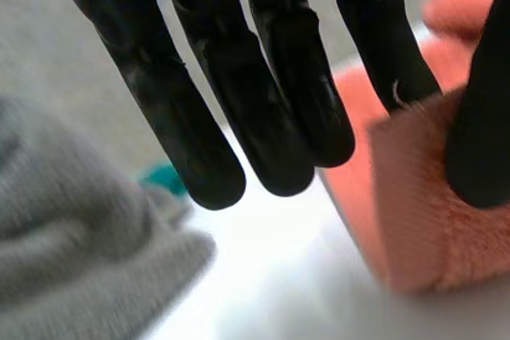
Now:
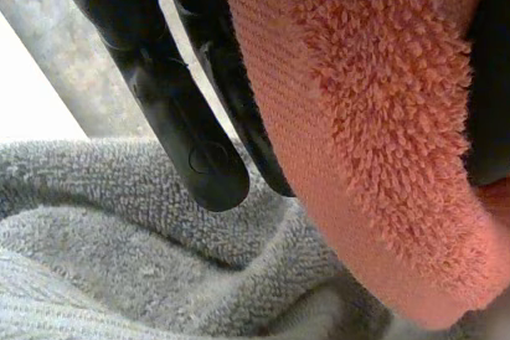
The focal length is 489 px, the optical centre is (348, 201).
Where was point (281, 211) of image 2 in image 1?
[12, 155]
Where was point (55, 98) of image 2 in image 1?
out of view
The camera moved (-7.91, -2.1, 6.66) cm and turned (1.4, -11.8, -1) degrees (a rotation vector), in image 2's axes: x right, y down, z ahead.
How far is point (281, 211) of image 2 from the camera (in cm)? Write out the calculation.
Same point in image 1: (12, 155)
Lens distortion: small
Corrected for the turn = (12, 155) rotated by (-1.4, 11.8, 1) degrees = (145, 167)
Shift in x = 145 − 281 = -136 px
Pixels from centre = 145 − 348 = -203 px
Depth = (focal length × move right − pixels from centre × move ahead) / shift = (489 × (-7.91) − (-203) × 6.66) / (-136) = (-3867.99 − (-1351.98)) / (-136) = -2516.01 / (-136) = 18.5 cm
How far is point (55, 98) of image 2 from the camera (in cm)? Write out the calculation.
Same point in image 1: out of view, so can't triangulate
Depth ≈ 58.5 cm
